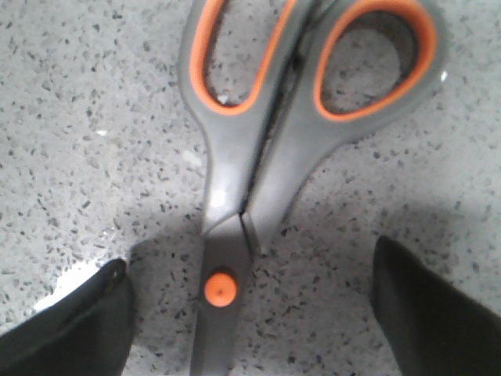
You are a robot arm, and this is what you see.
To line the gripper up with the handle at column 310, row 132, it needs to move 0.016 metres right.
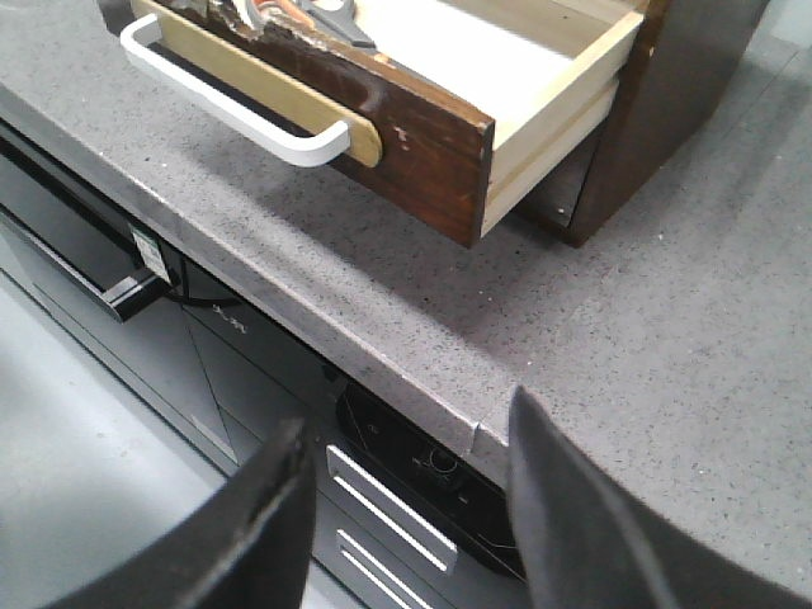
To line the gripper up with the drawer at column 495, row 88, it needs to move 0.054 metres right.
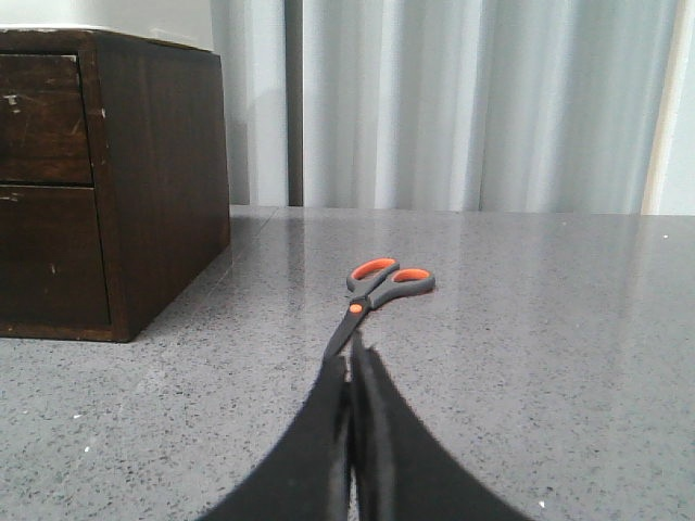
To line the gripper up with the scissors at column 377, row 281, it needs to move 0.025 metres right.
